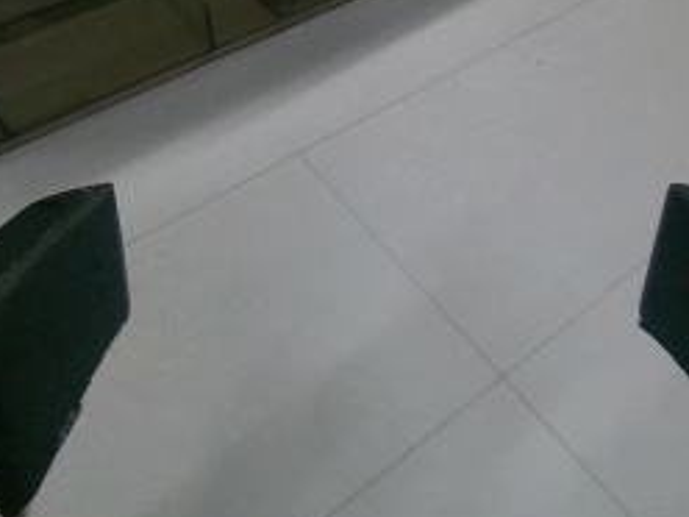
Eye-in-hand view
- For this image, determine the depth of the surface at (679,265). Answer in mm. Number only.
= 86
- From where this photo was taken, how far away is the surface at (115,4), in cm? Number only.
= 17
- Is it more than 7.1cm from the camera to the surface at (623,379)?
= yes
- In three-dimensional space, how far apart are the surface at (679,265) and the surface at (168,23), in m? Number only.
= 0.16
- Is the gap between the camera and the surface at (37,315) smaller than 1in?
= no
